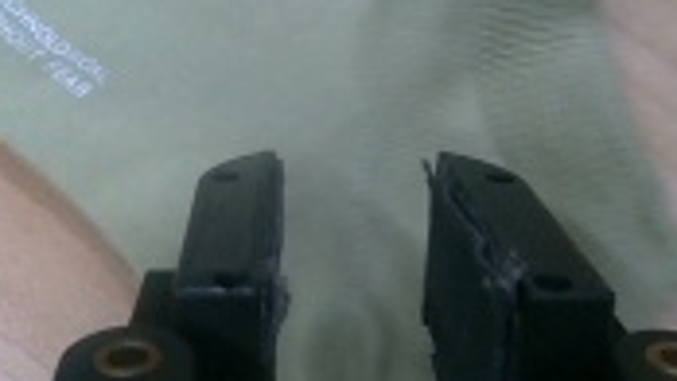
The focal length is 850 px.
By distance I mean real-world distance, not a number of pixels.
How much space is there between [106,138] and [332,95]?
0.037 metres

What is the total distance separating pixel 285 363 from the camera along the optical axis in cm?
12.3

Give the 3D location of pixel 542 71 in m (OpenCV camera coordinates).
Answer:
(0.031, -0.018, 0.134)

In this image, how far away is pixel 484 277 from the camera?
0.081 meters

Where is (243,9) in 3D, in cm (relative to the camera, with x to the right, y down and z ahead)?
(-1.6, -3.0, 14.1)

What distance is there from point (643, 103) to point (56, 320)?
3.81 inches

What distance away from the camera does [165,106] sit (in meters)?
0.136

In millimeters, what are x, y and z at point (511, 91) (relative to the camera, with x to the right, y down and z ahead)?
(27, -15, 134)

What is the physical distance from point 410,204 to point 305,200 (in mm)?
17

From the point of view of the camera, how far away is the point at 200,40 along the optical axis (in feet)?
0.457

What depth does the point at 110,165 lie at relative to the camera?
0.439 ft

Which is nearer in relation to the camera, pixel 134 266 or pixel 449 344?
pixel 449 344

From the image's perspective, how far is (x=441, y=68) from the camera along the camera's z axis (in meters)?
0.136

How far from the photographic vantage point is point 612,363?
2.91 inches

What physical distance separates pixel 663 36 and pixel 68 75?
0.316 ft

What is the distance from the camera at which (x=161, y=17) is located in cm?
14.1

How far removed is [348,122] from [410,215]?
2.2cm

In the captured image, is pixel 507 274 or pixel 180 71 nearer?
pixel 507 274

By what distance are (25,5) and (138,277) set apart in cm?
5.3

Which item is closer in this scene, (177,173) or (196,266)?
(196,266)

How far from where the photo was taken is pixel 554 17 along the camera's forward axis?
0.135m
